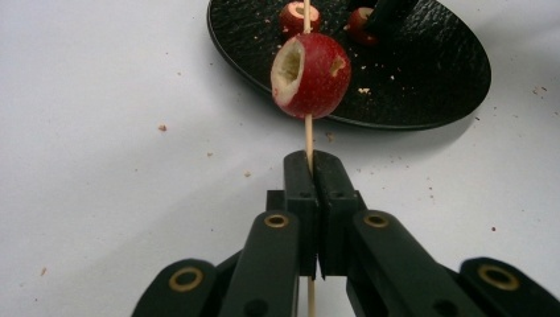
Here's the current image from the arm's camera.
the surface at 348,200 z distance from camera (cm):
7
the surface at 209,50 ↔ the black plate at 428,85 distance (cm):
16
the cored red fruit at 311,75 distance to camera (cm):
9
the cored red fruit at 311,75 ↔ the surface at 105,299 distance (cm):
11
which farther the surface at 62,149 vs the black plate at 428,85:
black plate at 428,85
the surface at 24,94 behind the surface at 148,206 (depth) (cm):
3
